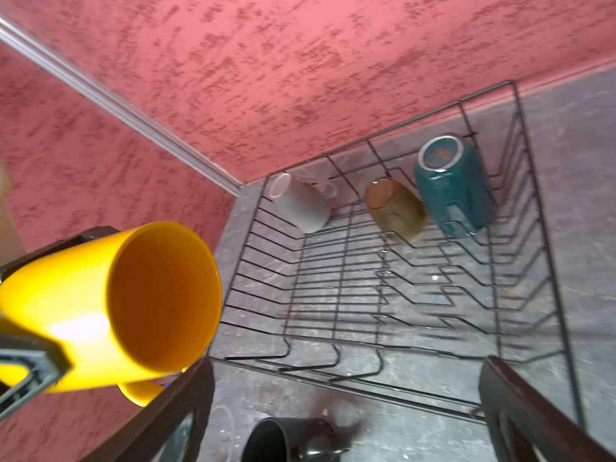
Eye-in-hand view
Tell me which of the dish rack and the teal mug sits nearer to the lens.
teal mug
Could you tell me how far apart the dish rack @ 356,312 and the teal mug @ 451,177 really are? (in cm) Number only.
25
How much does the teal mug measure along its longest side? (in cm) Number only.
12
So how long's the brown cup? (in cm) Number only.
9
